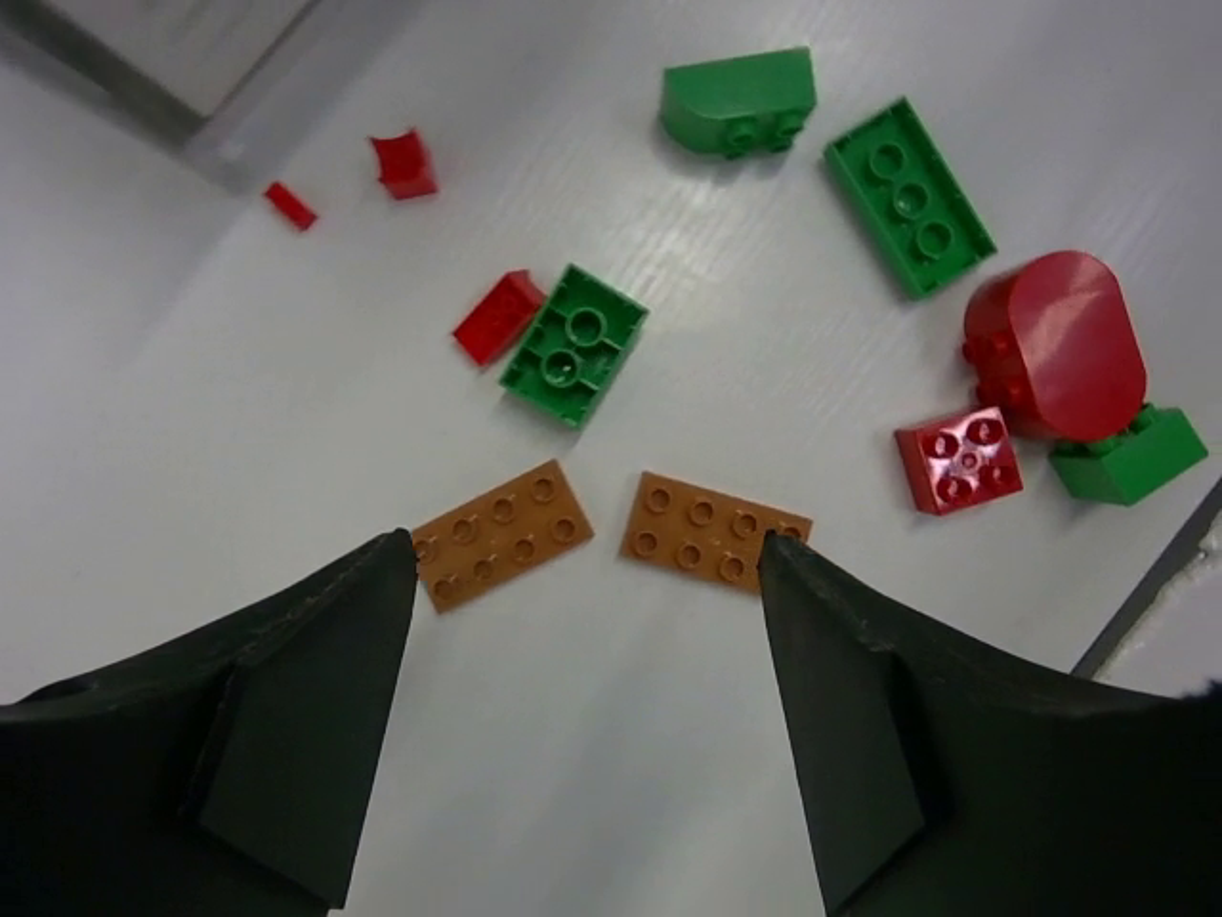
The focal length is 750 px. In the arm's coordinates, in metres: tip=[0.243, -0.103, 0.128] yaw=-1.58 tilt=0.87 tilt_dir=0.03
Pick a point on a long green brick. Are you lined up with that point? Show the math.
Long green brick: pixel (888, 167)
Where the gripper would land if lowered vertically: (614, 509)
Offset right in the image ≈ 0.099 m
Offset up in the image ≈ 0.121 m
Image right, in the arm's axes = (cos(yaw), sin(yaw)) = (cos(-1.58), sin(-1.58)) = (-0.009, -1.000)
Image up, in the arm's axes = (-sin(yaw), cos(yaw)) = (1.000, -0.009)
Move = offset right * image right + offset up * image up = 0.099 * (-0.009, -1.000) + 0.121 * (1.000, -0.009) = (0.120, -0.100) m
New position = tip + move = (0.243, -0.103) + (0.120, -0.100) = (0.363, -0.203) m
Length of the move = sqrt(0.120^2 + (-0.100)^2) = 0.156 m
Lined up (within 0.02 m)? 0.156 >= 0.02, so no
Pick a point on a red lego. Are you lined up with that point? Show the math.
Red lego: pixel (1054, 352)
Where the gripper would land if lowered vertically: (614, 509)
Offset right in the image ≈ 0.147 m
Offset up in the image ≈ 0.051 m
Image right, in the arm's axes = (cos(yaw), sin(yaw)) = (cos(-1.58), sin(-1.58)) = (-0.009, -1.000)
Image up, in the arm's axes = (-sin(yaw), cos(yaw)) = (1.000, -0.009)
Move = offset right * image right + offset up * image up = 0.147 * (-0.009, -1.000) + 0.051 * (1.000, -0.009) = (0.050, -0.147) m
New position = tip + move = (0.243, -0.103) + (0.050, -0.147) = (0.293, -0.250) m
Length of the move = sqrt(0.050^2 + (-0.147)^2) = 0.155 m
Lined up (within 0.02 m)? 0.155 >= 0.02, so no
